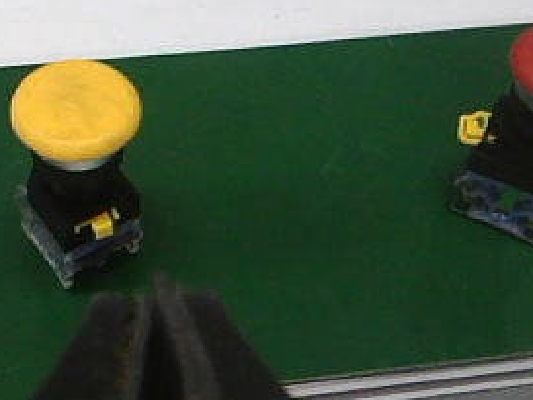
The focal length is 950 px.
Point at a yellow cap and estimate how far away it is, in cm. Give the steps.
Pixel: (77, 106)
Edges: (10, 112), (141, 112)
Apparent size = 141 - 10 = 131 px
Actual size ≈ 3.7 cm
Depth = focal length × actual size / apparent size = 950 × 3.7 / 131 = 26.8 cm
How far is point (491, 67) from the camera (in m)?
0.39
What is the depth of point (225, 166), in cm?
35.8
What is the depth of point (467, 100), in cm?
38.1
